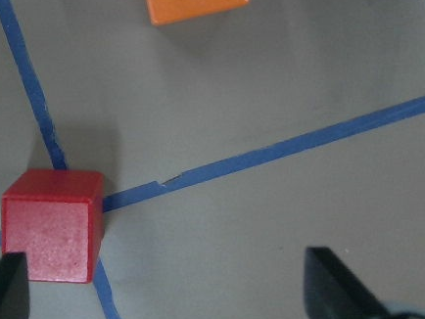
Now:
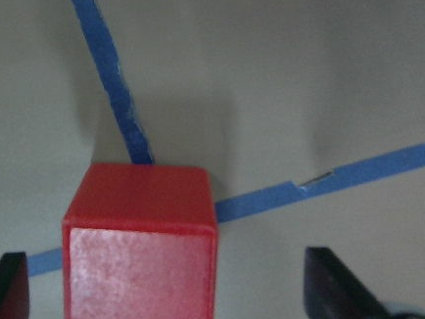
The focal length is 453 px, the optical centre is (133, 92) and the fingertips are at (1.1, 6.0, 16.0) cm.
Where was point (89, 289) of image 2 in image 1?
[17, 238]
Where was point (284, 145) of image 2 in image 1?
[150, 157]
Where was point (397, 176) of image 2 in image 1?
[220, 178]
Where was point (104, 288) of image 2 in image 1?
[26, 237]
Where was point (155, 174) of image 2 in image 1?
[67, 175]
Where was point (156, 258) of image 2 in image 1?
[57, 218]
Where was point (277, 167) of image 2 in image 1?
[147, 172]
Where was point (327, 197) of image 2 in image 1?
[178, 191]
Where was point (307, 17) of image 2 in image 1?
[161, 77]
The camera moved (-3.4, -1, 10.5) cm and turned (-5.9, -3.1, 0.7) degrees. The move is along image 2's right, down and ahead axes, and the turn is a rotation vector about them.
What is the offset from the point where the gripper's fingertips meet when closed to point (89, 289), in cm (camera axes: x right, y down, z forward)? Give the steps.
In image 1: (17, 238)
Lens distortion: small
Without the rotation = (17, 238) rotated by (5.9, 3.1, -0.7) degrees = (47, 188)
Disparity in y = 188 - 289 = -101 px
Pixels from centre = 188 - 92 = 96 px
Depth = (focal length * move down - pixels from centre * move ahead) / disparity = (453 * (-1) - 96 * 10.5) / (-101) = (-453 - 1008) / (-101) = -1461 / (-101) = 14.5 cm
Right of the camera = (x - centre x) * depth / focal length = (89 - 133) * 14.5 / 453 = -1.4 cm
Down from the camera = (y - centre y) * depth / focal length = (289 - 92) * 14.5 / 453 = 6.3 cm
From the fingertips = (right, down, depth) - fingertips = (-1.4, 6.3, 14.5) - (1.1, 6.0, 16.0) = (-2.5, 0.3, -1.5) cm
If I closed now, would that point be between the fingertips? maybe
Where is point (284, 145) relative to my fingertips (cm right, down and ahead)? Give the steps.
In image 1: (150, 157)
Lens distortion: small
Without the rotation = (150, 157) rotated by (5.9, 3.1, -0.7) degrees = (175, 110)
Disparity in x = 175 - 284 = -109 px
Pixels from centre = 175 - 133 = 42 px
Depth = (focal length * move right - pixels from centre * move ahead) / disparity = (453 * (-3.4) - 42 * 10.5) / (-109) = (-1540.2 - 441) / (-109) = -1981.2 / (-109) = 18.2 cm
Right of the camera = (x - centre x) * depth / focal length = (284 - 133) * 18.2 / 453 = 6.1 cm
Down from the camera = (y - centre y) * depth / focal length = (145 - 92) * 18.2 / 453 = 2.1 cm
From the fingertips = (right, down, depth) - fingertips = (6.1, 2.1, 18.2) - (1.1, 6.0, 16.0) = (5.0, -3.9, 2.2) cm
If I closed now, would that point be between the fingertips? no
